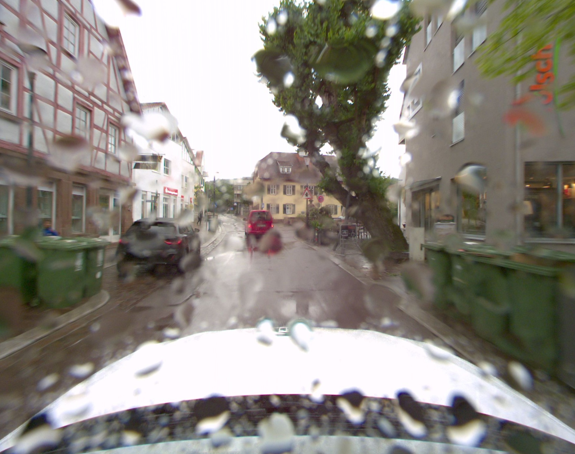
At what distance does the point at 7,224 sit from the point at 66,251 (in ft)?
15.8

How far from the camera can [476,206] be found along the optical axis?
13.5m

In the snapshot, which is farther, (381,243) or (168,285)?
(381,243)

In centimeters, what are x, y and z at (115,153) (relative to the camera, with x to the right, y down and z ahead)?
(-742, -313, 1236)

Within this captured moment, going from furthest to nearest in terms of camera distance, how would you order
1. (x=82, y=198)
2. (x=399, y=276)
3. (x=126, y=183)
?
1. (x=126, y=183)
2. (x=82, y=198)
3. (x=399, y=276)

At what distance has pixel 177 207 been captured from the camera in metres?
30.8

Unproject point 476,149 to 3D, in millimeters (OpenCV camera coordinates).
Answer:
(6703, -2712, 10406)

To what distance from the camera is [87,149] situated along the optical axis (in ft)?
34.1

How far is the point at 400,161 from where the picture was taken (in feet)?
107

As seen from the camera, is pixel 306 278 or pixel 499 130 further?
pixel 499 130

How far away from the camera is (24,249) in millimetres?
4766

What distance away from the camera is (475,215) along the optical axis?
13.1m

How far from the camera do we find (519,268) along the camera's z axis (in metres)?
2.90

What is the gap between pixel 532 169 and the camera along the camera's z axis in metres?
12.3

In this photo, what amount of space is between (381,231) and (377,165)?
2916 mm

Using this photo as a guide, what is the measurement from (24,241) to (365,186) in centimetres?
950

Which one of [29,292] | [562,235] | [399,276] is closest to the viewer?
[29,292]

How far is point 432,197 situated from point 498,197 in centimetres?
851

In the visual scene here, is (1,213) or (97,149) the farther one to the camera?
(97,149)

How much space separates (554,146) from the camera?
869 cm

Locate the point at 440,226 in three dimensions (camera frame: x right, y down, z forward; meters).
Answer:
(4.61, -0.02, 8.93)

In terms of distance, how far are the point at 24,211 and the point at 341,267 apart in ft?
29.3

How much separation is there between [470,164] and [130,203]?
47.4ft
